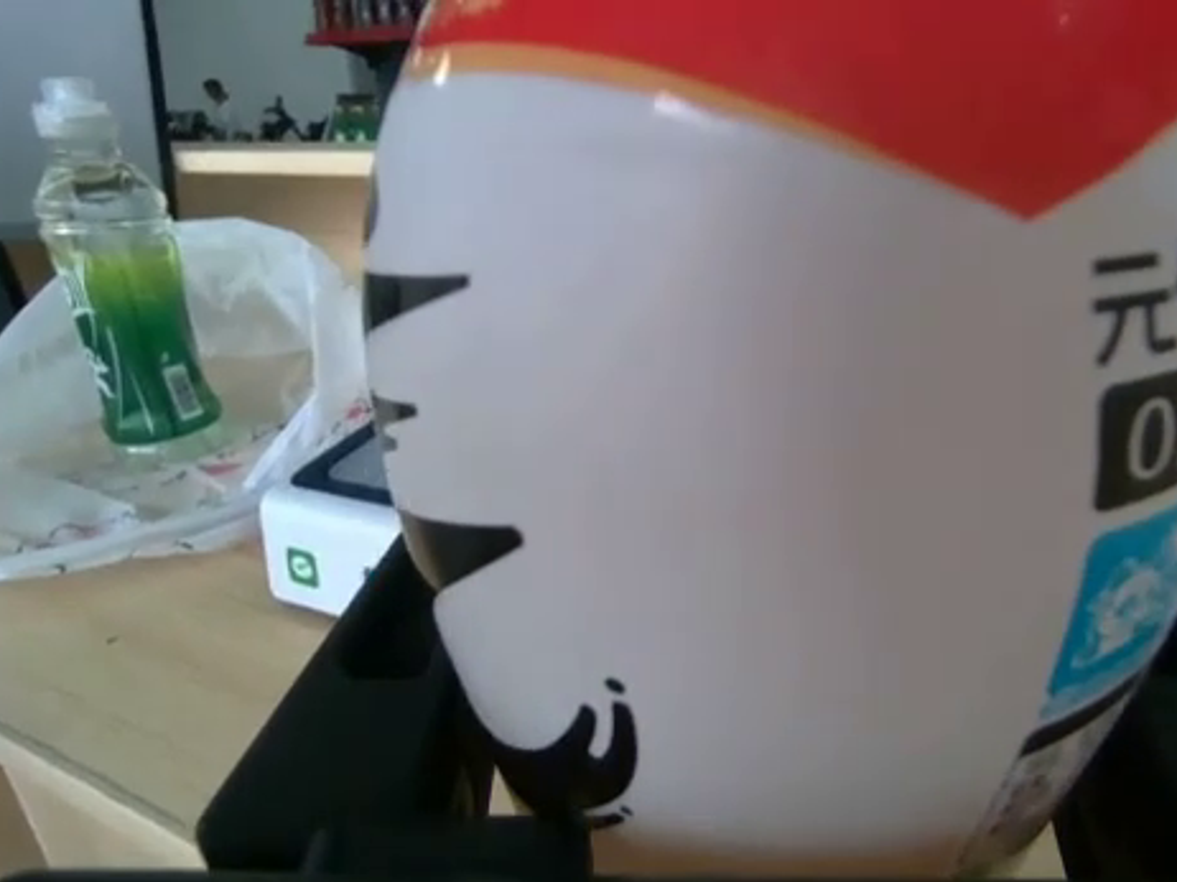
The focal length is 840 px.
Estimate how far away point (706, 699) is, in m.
0.063
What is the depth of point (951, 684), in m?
0.063
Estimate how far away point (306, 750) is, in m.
0.072
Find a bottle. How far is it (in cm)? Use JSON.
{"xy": [98, 202], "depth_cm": 47.8}
